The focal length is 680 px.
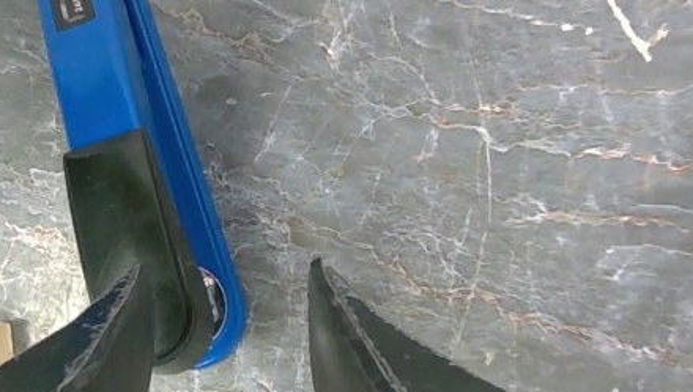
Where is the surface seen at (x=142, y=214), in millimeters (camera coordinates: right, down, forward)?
(-54, 5, 174)

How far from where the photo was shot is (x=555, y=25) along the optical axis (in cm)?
24.0

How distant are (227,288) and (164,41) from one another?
0.310 feet

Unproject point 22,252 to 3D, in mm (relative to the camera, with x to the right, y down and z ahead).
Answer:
(-116, 20, 229)

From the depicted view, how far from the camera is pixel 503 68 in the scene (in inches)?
9.39

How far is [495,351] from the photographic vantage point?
0.230m

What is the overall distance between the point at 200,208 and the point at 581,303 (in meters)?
0.126

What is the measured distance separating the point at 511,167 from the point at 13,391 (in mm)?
188

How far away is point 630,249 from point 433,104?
0.255 ft

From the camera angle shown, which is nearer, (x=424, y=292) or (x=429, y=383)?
(x=429, y=383)

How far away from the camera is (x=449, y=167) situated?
23.5 centimetres

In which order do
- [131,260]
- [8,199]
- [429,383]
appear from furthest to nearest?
[8,199]
[131,260]
[429,383]

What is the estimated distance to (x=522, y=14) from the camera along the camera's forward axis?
240 mm

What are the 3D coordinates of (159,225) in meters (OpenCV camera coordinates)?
(-0.049, 0.008, 0.174)

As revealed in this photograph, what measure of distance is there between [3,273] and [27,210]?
0.024m

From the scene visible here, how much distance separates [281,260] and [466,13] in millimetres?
105

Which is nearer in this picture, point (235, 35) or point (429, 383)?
point (429, 383)

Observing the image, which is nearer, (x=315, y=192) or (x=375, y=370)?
(x=375, y=370)

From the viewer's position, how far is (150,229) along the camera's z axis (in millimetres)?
173

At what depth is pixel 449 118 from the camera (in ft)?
0.776

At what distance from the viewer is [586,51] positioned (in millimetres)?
239

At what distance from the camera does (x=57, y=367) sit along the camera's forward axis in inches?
3.27

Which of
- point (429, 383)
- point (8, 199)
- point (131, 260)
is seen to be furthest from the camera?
point (8, 199)
